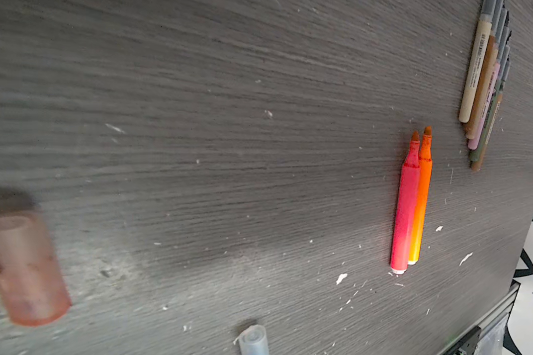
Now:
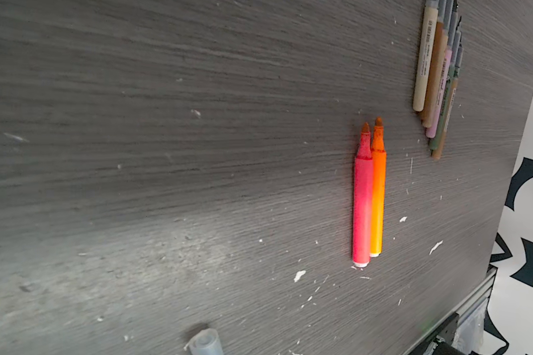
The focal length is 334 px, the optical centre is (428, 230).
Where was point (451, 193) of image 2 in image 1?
[485, 205]
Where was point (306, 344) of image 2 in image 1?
[340, 347]
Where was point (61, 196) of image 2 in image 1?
[146, 187]
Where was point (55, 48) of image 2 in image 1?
[158, 46]
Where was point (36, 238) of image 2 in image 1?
[120, 226]
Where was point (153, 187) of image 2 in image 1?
[224, 183]
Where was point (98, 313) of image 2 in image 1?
[164, 302]
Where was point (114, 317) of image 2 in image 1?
[177, 307]
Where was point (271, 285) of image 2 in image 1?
[315, 285]
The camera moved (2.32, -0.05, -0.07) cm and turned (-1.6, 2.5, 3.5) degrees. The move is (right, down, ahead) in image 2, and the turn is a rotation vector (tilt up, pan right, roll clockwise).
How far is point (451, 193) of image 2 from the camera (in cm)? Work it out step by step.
In image 1: (485, 205)
Lens distortion: small
Corrected for the turn = (485, 205) rotated by (1.6, -2.5, -3.5) degrees = (468, 193)
Disparity in x = 468 − 451 = 17 px
Pixels from centre = 468 − 428 = 40 px
Depth = (focal length × move right − pixels from centre × move ahead) / disparity = (334 × 2.32 − 40 × (-0.07)) / 17 = (774.88 − (-2.8)) / 17 = 777.68 / 17 = 45.7 cm
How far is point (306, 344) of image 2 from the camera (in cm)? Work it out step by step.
In image 1: (340, 347)
Lens distortion: small, but non-square pixels can throw off triangulation
Depth ≈ 29.6 cm
